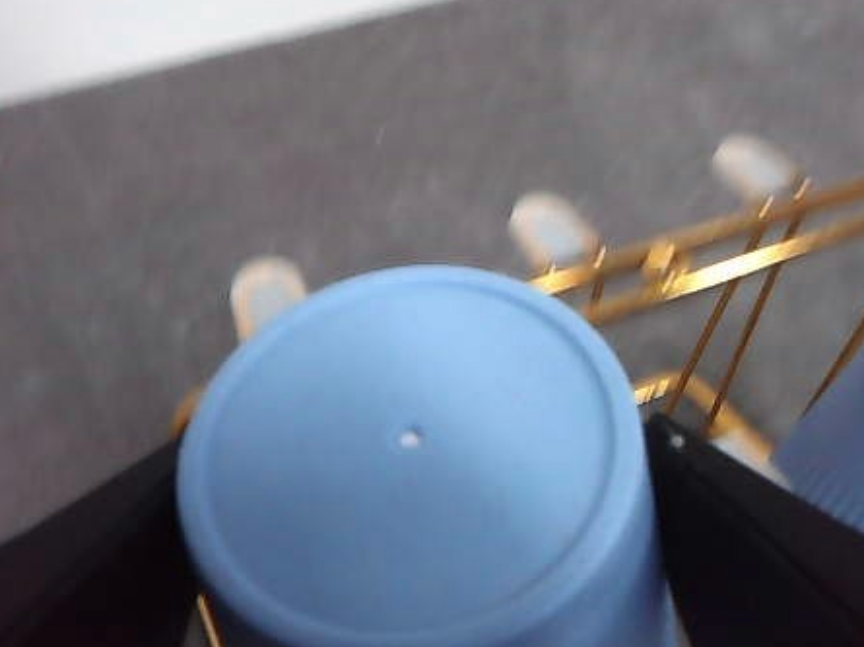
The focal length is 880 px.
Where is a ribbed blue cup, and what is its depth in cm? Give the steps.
Position in the image: (414, 482)
Edges: (191, 550), (649, 486)
Apparent span = √((649 − 191)² + (550 − 486)²) = 462 px
True span ≈ 5.0 cm
Distance from the camera = focal length × true span ÷ apparent span = 880 × 5.0 ÷ 462 = 9.5 cm
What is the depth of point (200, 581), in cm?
9.5
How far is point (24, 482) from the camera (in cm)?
35.6
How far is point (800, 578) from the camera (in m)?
0.087
